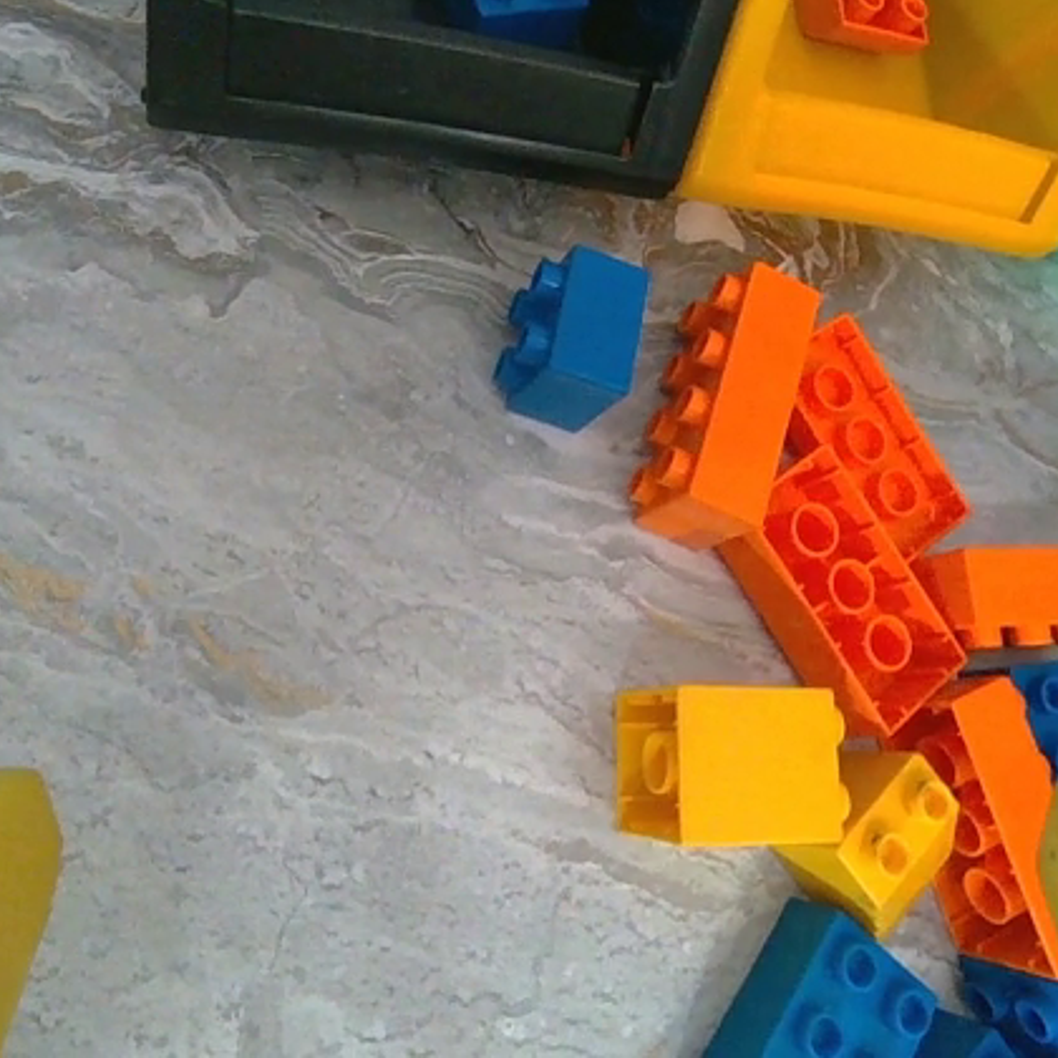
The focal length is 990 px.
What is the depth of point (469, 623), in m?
0.224
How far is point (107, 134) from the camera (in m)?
0.224
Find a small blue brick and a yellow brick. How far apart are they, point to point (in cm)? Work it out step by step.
Small blue brick: pixel (563, 371), depth ≈ 21.3 cm
Yellow brick: pixel (719, 767), depth ≈ 20.1 cm
Gap in the image plane ≈ 8.7 cm
Depth gap = 21.3 − 20.1 = 1.2 cm
Straight-line distance = √(gap in the image plane² + depth gap²) = √(8.7² + 1.2²) = 8.8 cm
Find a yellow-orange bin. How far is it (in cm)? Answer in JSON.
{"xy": [1044, 49], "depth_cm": 27.3}
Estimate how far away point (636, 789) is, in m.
0.222
